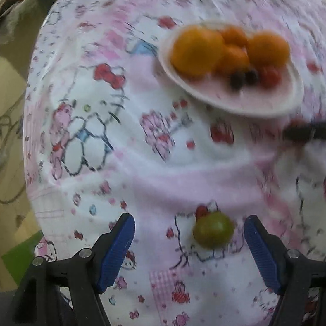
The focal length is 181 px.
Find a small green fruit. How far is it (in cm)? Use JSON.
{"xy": [213, 229], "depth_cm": 13.0}
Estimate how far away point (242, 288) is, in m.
0.125
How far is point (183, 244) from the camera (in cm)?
14.3
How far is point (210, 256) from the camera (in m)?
0.141
